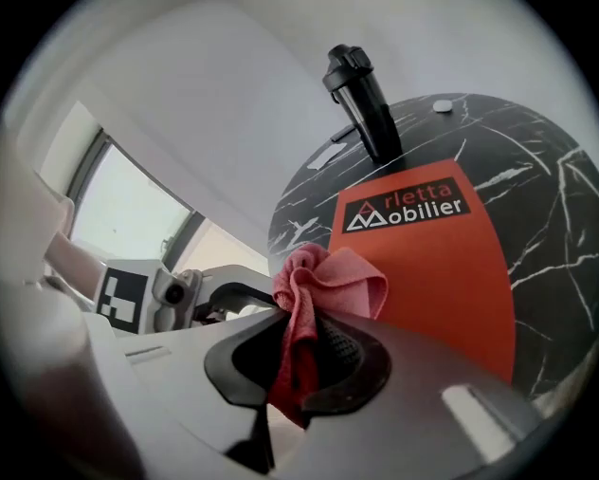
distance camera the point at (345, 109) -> 0.193 m
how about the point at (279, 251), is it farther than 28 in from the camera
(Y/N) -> N
